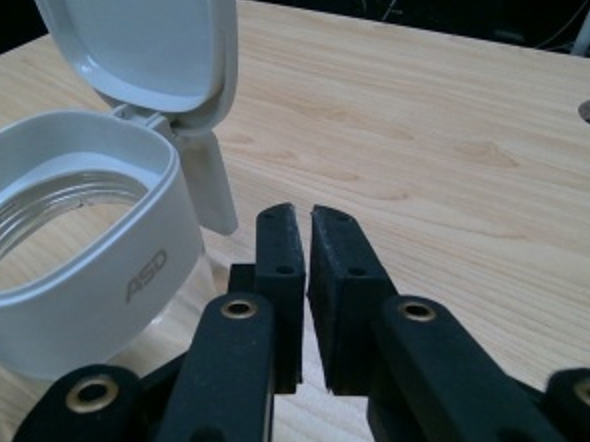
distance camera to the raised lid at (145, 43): 15.8 cm
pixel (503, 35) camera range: 172.7 cm
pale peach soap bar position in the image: no pale peach soap bar in view
